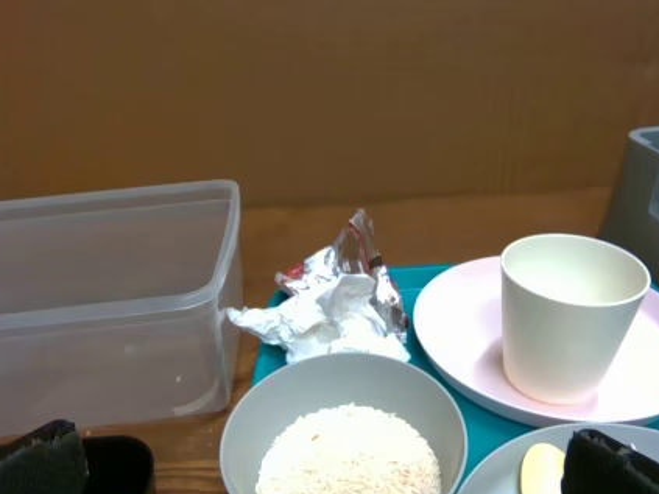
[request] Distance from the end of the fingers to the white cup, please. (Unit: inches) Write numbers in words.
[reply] eleven inches
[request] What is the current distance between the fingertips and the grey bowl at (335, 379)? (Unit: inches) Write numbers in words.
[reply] eight inches
